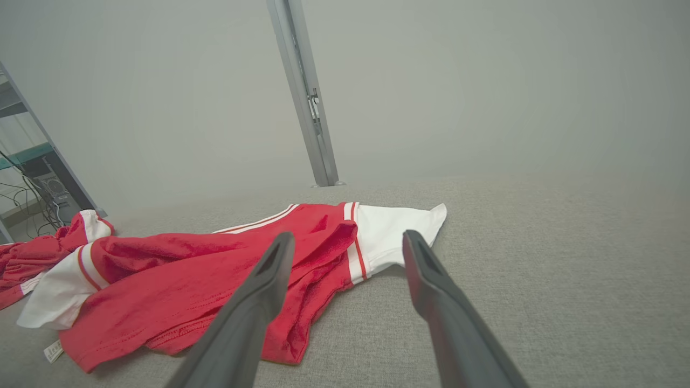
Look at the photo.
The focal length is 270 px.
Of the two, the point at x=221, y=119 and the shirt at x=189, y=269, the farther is the point at x=221, y=119.
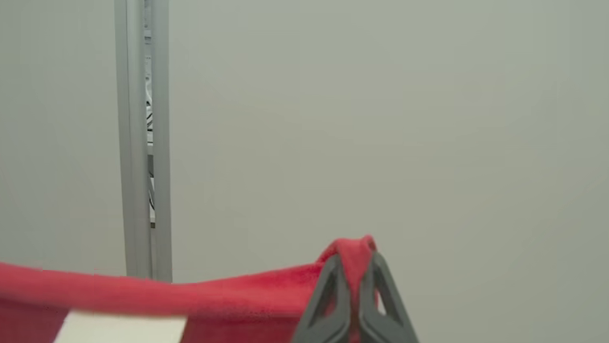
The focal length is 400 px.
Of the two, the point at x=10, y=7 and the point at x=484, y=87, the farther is the point at x=10, y=7.
